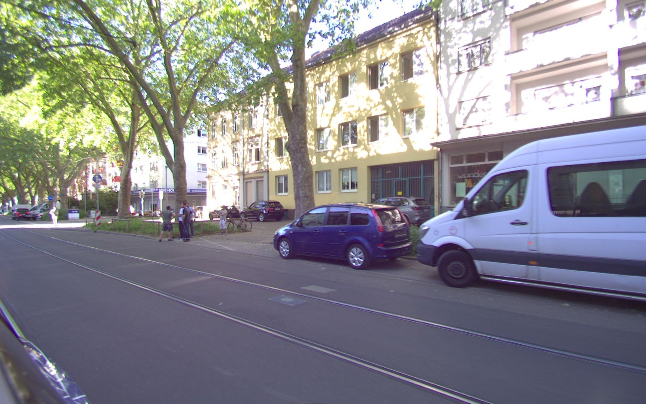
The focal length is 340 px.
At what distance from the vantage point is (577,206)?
16.4ft

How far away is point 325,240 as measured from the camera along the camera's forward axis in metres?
8.78

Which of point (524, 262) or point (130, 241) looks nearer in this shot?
point (524, 262)

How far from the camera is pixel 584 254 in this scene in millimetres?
4929

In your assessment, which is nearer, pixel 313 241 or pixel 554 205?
pixel 554 205

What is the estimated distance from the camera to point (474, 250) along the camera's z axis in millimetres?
6304

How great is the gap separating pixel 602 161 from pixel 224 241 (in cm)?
1308

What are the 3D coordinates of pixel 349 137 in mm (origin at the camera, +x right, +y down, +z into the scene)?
(2489, -4939, 26758)

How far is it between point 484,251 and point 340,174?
20.2 m

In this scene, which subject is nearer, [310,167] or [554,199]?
[554,199]

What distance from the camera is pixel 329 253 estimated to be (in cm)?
871

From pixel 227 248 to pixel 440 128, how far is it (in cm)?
1456

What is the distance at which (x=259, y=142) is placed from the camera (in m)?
33.0

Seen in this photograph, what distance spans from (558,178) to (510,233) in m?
1.08

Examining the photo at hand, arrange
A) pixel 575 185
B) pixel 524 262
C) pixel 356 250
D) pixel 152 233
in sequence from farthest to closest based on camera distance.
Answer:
pixel 152 233 > pixel 356 250 > pixel 524 262 > pixel 575 185

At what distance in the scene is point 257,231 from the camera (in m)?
18.4

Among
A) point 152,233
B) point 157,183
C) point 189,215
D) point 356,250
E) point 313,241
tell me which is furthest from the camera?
point 157,183

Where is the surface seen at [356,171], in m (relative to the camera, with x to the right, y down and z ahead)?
(2.88, -2.15, 24.95)

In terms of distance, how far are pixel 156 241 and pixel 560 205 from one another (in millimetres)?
15553

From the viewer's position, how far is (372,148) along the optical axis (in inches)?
929

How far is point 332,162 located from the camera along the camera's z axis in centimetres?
2617

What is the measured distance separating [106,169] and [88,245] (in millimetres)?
67305

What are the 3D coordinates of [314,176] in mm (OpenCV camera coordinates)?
(-136, -938, 13276)
